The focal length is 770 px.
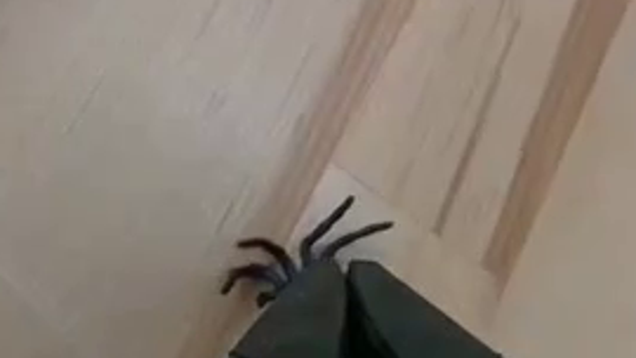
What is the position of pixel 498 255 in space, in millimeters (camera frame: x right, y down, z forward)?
(34, 14, 146)

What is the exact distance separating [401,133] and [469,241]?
24 millimetres

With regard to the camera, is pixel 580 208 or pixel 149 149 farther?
pixel 580 208

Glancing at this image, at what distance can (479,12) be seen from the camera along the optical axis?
0.147 meters

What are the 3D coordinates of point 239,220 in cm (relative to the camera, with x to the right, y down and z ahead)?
(-1.3, 0.7, 12.3)

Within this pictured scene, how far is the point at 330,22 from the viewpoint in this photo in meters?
0.132

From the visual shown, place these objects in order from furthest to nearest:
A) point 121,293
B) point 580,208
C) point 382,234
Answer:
point 580,208 > point 382,234 > point 121,293

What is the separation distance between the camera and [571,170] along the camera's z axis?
0.155 meters

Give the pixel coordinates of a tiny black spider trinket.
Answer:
(281, 260)

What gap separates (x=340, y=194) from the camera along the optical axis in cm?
13.1

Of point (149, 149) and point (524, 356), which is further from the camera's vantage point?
point (524, 356)

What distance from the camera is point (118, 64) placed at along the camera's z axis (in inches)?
4.54

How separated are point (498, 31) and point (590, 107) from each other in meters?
0.027

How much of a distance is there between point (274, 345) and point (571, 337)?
0.311 ft

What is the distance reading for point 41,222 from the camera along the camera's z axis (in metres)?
0.109

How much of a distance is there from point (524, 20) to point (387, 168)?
0.144 feet

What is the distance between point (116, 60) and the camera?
0.115 m

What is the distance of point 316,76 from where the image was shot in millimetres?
130
